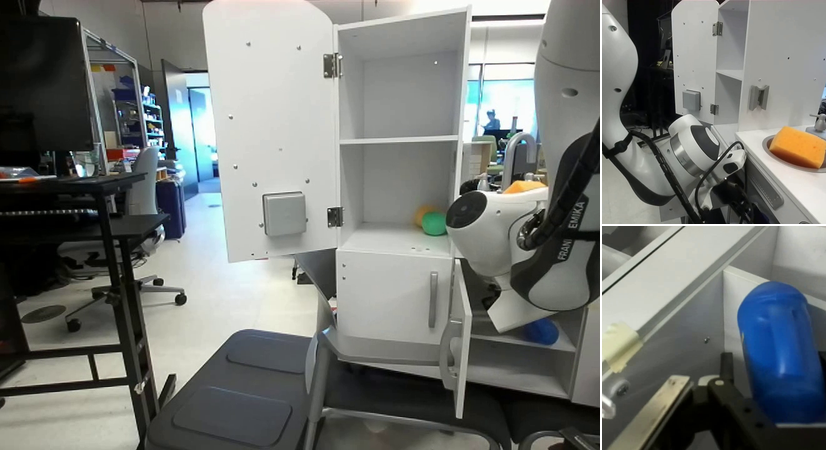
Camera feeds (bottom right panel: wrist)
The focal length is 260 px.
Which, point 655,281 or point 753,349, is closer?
point 753,349

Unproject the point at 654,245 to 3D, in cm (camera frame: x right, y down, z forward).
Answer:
(-5.3, -8.3, 23.6)

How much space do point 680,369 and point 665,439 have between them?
0.147 metres

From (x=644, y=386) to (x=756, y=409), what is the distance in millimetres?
126

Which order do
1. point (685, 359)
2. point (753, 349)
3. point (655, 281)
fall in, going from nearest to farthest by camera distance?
point (753, 349) < point (655, 281) < point (685, 359)

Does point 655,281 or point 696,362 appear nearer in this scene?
point 655,281

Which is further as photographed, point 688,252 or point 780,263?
point 780,263

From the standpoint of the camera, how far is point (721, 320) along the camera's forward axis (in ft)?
0.882

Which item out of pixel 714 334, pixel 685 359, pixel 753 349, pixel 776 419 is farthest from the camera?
pixel 714 334

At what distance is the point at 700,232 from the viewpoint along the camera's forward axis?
25.0 centimetres

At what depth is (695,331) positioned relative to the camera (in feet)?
0.766

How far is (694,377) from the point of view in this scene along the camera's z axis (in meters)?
0.269

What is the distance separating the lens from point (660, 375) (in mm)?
214

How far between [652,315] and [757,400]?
0.303 feet

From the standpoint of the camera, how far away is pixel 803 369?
143mm

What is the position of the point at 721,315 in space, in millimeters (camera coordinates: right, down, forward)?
(8, -24, 264)

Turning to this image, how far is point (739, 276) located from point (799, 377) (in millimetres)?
111

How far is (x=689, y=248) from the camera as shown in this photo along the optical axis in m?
0.234

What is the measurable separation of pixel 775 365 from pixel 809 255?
19.2 cm

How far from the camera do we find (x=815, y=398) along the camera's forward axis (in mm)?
138

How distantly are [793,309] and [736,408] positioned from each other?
0.092 meters

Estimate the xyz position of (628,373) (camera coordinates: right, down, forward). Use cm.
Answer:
(-5.8, 2.4, 17.8)

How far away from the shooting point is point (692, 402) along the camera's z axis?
117 mm
